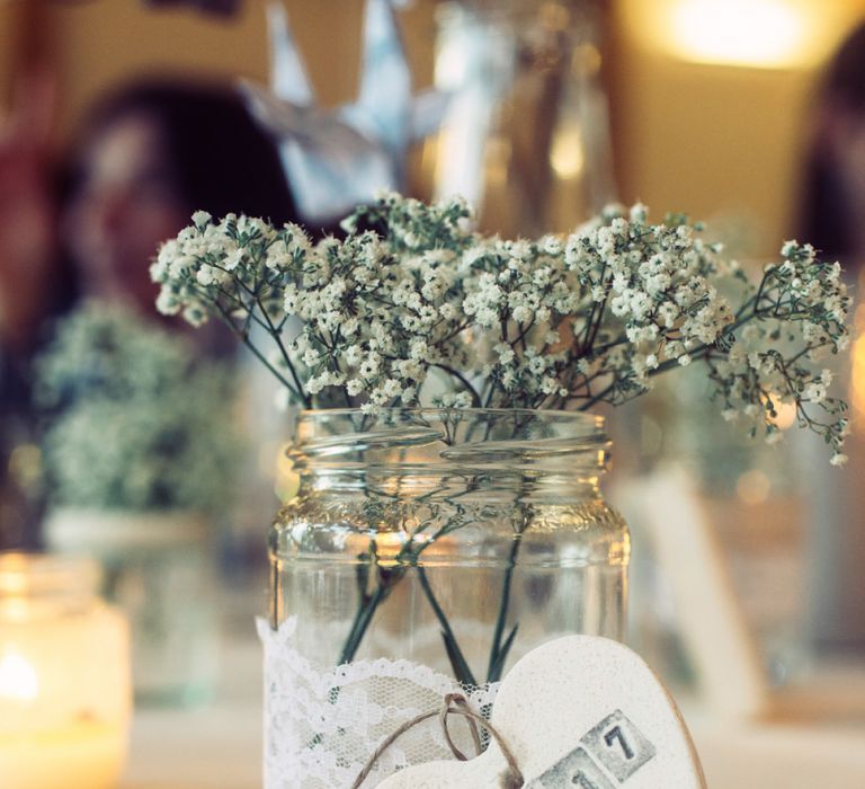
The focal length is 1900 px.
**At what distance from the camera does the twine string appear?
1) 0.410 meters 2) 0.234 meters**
1

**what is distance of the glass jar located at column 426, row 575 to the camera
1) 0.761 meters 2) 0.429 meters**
2

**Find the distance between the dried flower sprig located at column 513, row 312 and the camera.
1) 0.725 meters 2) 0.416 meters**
2

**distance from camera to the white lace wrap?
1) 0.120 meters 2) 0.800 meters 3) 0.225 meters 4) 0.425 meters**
4

